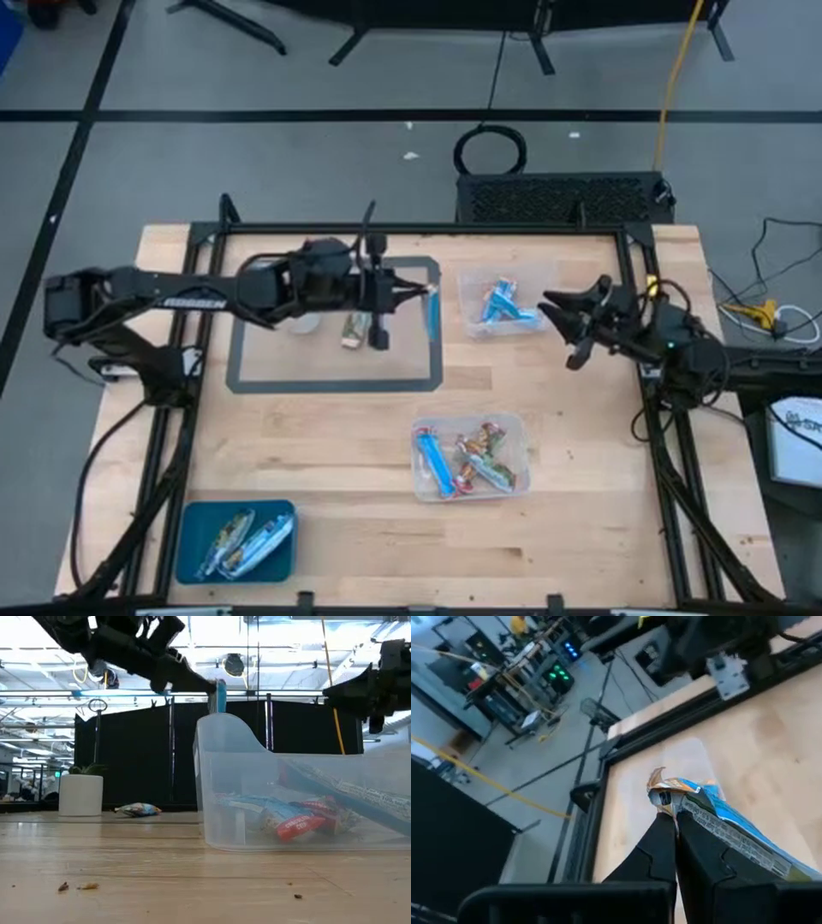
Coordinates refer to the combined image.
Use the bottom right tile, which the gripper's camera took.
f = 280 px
between the spot at pixel (783, 718) and the blue-white granola bar at (728, 830) which is further from camera The spot at pixel (783, 718).
Depth estimate for the spot at pixel (488, 832), please. Give it in feet. 7.5 ft.
Depth reading at the spot at pixel (546, 787)? Give it in feet. 9.4 ft.
Looking at this photo, is the spot at pixel (662, 790) or the spot at pixel (518, 741) farther from where the picture was taken? The spot at pixel (518, 741).
please estimate depth for the spot at pixel (531, 690)
Give it in feet. 14.7 ft.
Quick one: depth of the spot at pixel (618, 896)? Give it in feet. 0.1 ft.
How far from the blue-white granola bar at (728, 830) is the spot at pixel (531, 690)? Give it in feet. 15.6 ft.
